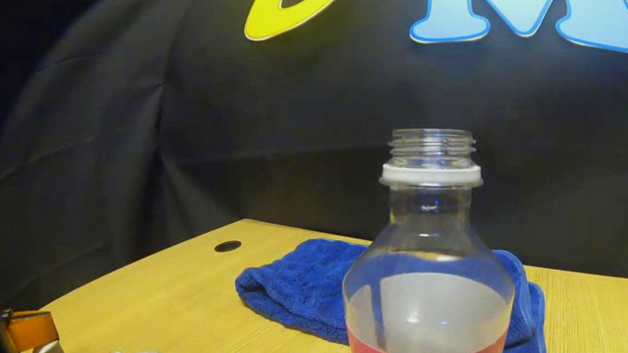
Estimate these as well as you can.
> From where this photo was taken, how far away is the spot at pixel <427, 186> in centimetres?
Approx. 7.9 cm
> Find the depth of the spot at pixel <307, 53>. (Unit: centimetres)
Approx. 52.4 cm
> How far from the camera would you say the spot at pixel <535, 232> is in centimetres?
Approx. 30.8 cm
